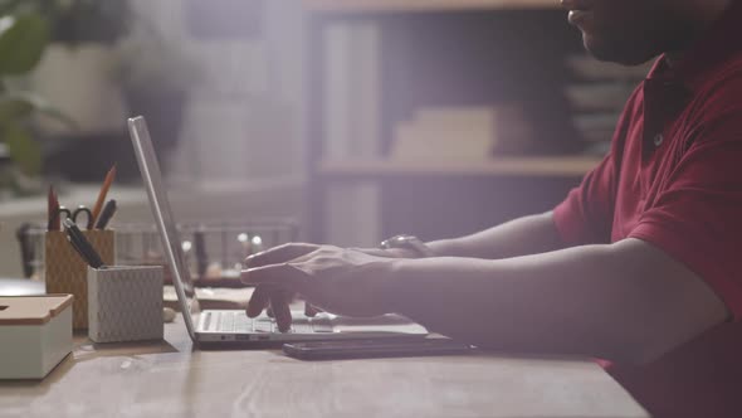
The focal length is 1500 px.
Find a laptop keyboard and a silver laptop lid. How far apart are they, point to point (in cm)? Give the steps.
Laptop keyboard: pixel (262, 324), depth: about 146.7 cm
Silver laptop lid: pixel (164, 219), depth: about 144.9 cm
Gap across the image: about 13.8 cm
Depth gap = 146.7 - 144.9 = 1.8 cm
Straight-line distance = sqrt(gap across the image^2 + depth gap^2) = sqrt(13.8^2 + 1.8^2) = 13.9 cm
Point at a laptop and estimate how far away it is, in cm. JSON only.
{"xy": [237, 320], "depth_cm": 148.4}
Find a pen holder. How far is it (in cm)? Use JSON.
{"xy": [74, 268], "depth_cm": 150.3}
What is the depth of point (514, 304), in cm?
134.4
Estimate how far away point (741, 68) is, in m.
1.43
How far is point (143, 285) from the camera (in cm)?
144.1
